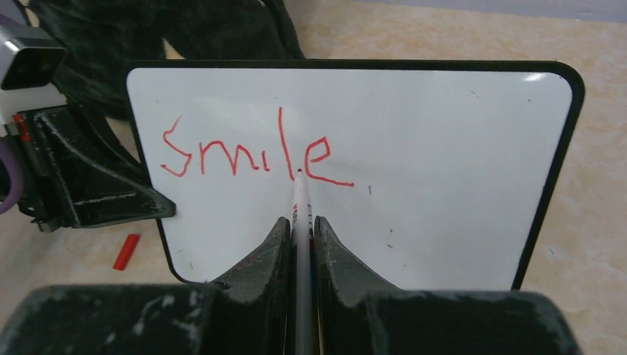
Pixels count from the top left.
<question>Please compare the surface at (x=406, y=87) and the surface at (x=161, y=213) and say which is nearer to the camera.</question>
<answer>surface at (x=406, y=87)</answer>
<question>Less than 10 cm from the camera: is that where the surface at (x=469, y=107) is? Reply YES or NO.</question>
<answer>NO</answer>
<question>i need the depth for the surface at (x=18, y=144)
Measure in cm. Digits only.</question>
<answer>23.9</answer>
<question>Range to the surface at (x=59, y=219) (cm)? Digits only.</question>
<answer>26.2</answer>
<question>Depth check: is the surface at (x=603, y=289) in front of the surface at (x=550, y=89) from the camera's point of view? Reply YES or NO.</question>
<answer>NO</answer>
